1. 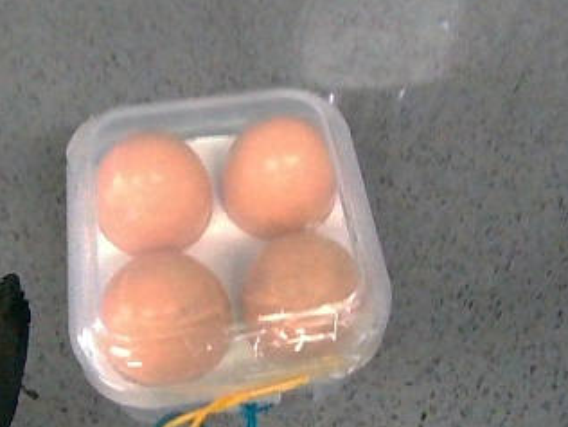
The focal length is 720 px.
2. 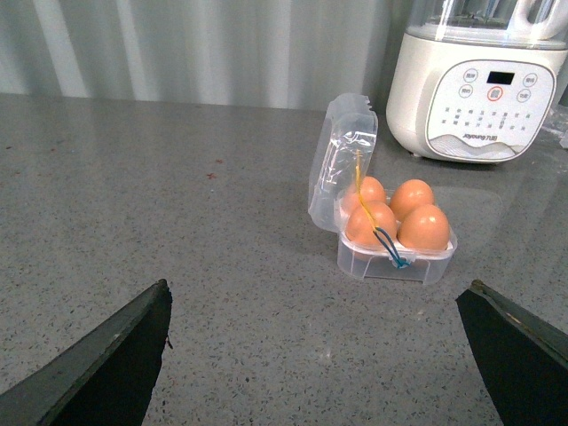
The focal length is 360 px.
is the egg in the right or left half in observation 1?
left

